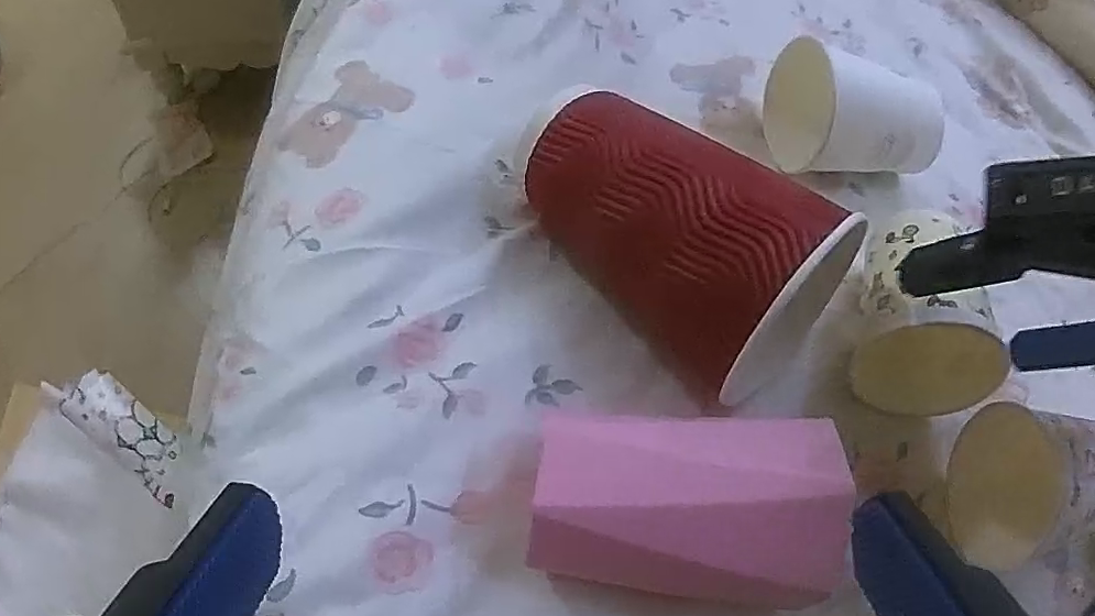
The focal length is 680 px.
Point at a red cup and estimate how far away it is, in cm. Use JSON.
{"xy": [675, 237], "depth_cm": 22.9}
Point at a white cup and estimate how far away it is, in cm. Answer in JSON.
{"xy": [850, 121], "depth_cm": 29.0}
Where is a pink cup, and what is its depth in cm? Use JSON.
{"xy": [687, 526], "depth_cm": 18.6}
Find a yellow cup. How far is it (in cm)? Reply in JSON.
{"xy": [924, 348], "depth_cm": 24.0}
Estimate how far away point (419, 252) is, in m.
0.265
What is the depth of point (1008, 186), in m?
0.165
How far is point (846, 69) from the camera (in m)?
0.286
